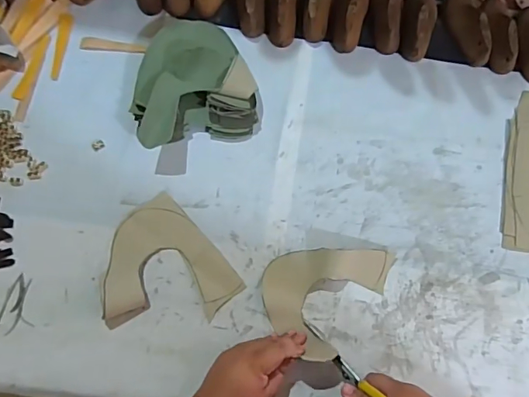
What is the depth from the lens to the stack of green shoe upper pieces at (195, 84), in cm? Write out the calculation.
Edges: (130, 108), (261, 107)
Real size across the view ≈ 19.0 cm
Apparent size = √((261 - 130)² + (108 - 107)²) = 131 px
Focal length ≈ 450 px
Distance from the camera = focal length · real size / apparent size = 450 · 19.0 / 131 = 65.3 cm
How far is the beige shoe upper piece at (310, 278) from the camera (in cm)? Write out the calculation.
Edges: (261, 290), (383, 290)
Real size across the view ≈ 15.9 cm
Apparent size = 383 - 261 = 122 px
Distance from the camera = focal length · real size / apparent size = 450 · 15.9 / 122 = 58.6 cm
